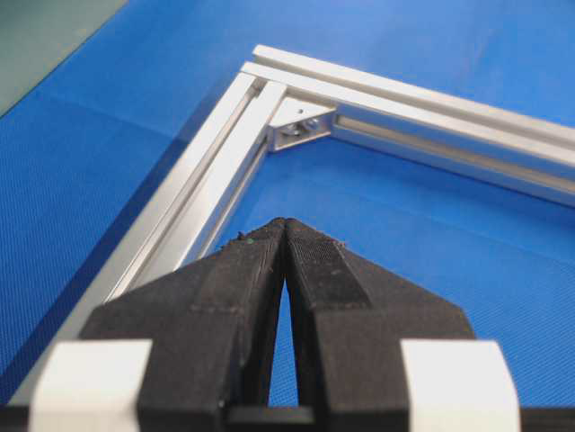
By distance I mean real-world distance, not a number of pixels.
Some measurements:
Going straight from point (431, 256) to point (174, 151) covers 14 centimeters.
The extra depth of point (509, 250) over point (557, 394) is 5 centimeters.
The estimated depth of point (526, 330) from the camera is 25 centimeters.
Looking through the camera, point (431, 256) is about 27 centimeters away.
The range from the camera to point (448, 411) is 6 centimeters.
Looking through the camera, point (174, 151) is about 30 centimeters away.
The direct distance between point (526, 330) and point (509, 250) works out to 4 centimeters.
